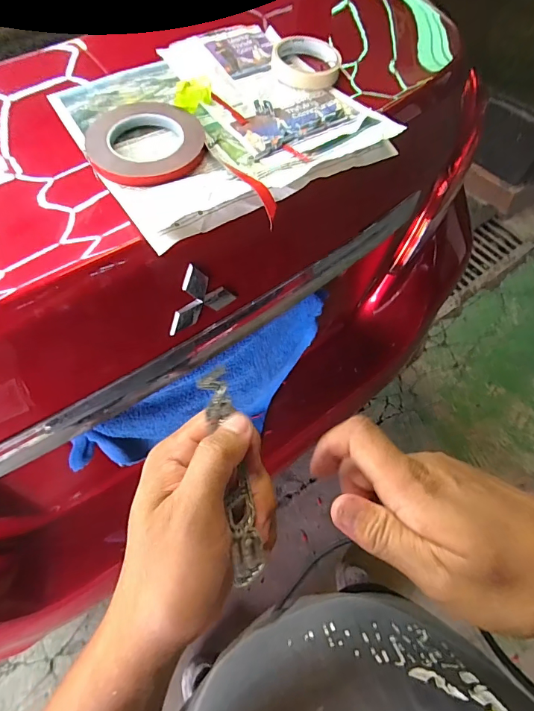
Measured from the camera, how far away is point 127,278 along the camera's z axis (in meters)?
0.412

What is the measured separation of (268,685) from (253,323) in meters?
0.412

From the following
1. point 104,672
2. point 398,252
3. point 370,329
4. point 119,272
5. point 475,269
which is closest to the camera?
point 104,672

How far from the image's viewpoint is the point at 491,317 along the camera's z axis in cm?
177.6

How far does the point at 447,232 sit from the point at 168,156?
963mm

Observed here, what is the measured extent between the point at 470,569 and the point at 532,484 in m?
1.444

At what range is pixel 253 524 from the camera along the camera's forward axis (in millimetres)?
223

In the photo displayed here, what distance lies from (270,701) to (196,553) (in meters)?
0.164

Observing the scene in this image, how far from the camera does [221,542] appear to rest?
0.668 feet

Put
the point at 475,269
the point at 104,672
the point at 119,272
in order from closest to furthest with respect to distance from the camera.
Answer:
the point at 104,672 → the point at 119,272 → the point at 475,269

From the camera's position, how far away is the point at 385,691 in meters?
0.255

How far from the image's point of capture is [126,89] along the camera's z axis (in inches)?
20.10

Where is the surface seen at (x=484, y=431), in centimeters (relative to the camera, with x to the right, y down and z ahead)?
(74.6, 26.2, 142.4)

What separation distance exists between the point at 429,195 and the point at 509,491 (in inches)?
27.73

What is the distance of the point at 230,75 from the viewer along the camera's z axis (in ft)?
1.763

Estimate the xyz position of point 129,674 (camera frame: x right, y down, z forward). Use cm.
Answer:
(-6.6, 15.2, 19.8)

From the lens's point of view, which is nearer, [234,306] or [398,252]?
[234,306]

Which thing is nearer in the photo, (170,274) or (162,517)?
(162,517)

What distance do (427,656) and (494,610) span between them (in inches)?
4.97

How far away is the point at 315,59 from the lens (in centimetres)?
57.3

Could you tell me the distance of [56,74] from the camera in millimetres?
511

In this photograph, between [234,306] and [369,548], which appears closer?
[369,548]

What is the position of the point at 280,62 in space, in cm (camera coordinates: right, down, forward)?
(1.8, -38.8, 55.0)
